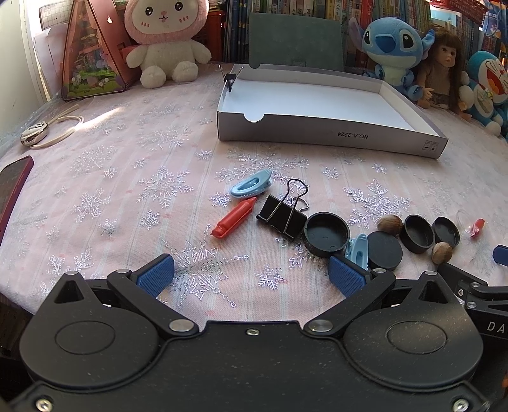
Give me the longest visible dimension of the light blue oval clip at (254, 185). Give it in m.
approx. 0.035 m
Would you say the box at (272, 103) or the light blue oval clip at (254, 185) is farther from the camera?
the box
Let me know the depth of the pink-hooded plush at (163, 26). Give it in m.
approx. 0.328 m
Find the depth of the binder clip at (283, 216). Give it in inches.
approx. 6.7 in
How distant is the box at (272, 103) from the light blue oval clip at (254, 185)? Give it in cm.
approx. 18.5 cm
